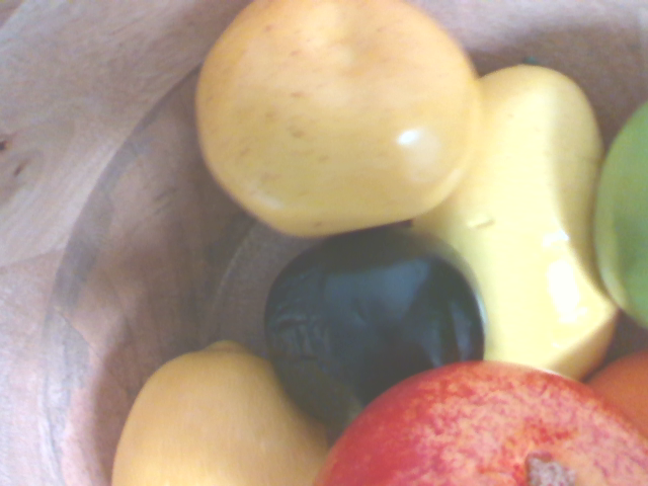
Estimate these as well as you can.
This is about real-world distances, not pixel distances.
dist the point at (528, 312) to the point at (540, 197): 1.3 in.
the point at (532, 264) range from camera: 7.0 in.
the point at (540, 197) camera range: 7.0 in.
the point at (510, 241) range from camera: 7.0 in.
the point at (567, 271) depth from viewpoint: 7.0 in.
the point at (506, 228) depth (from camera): 7.0 in.
